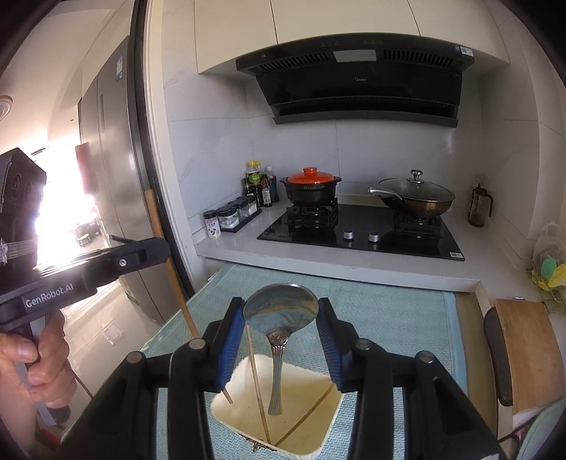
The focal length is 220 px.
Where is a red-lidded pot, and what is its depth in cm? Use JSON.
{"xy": [311, 186], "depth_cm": 78.1}
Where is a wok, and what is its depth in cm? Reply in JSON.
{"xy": [414, 199], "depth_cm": 58.4}
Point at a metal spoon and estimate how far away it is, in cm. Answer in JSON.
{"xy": [281, 311], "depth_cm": 11.1}
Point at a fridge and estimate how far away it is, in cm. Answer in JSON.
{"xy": [113, 176], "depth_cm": 84.1}
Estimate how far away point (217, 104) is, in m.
0.83
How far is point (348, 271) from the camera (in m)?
0.60
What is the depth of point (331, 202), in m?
0.88
